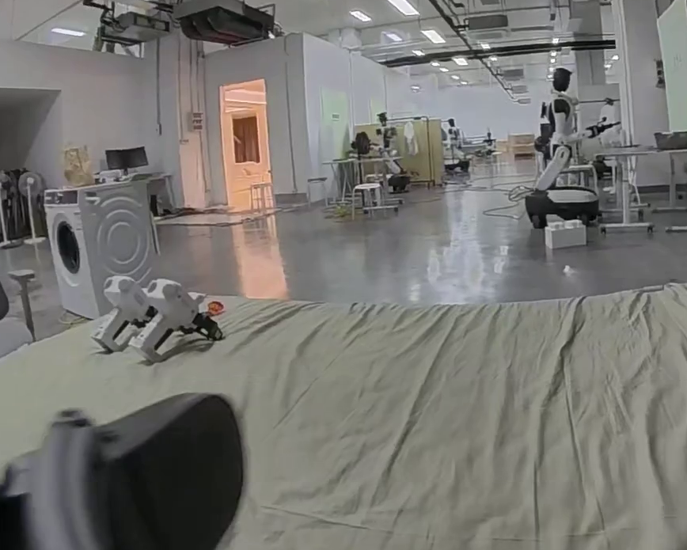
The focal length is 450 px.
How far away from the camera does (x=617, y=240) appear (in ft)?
10.397

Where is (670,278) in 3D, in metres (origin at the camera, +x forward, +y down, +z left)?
(2.175, 0.105, -1.894)

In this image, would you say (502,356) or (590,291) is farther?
(590,291)

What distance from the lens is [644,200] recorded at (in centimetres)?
420.8

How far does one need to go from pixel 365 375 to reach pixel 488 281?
2.206m

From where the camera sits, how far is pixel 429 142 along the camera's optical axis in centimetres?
696.5

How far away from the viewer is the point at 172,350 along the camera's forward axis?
3.679ft

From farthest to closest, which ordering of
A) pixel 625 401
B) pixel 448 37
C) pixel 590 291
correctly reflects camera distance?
pixel 448 37, pixel 590 291, pixel 625 401

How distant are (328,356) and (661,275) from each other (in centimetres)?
229.8

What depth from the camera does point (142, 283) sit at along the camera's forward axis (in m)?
2.999

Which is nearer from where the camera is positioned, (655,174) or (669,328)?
(669,328)

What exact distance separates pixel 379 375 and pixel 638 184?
4.990 meters

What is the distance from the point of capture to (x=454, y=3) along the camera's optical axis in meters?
7.055

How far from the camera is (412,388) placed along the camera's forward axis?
32.27 inches

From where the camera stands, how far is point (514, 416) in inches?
26.18

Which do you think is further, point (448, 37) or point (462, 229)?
point (448, 37)

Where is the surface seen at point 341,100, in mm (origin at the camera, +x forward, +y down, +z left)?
(7624, -3056, 126)

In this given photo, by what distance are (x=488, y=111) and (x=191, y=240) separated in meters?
4.948

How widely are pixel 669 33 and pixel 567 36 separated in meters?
3.368

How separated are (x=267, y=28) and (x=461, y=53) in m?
3.462

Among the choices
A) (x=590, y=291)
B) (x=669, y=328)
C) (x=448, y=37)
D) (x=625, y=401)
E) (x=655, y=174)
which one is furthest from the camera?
(x=448, y=37)

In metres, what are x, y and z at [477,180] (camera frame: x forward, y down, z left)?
(6.716, -1.476, -2.085)

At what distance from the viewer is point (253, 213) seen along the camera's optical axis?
716.3 cm
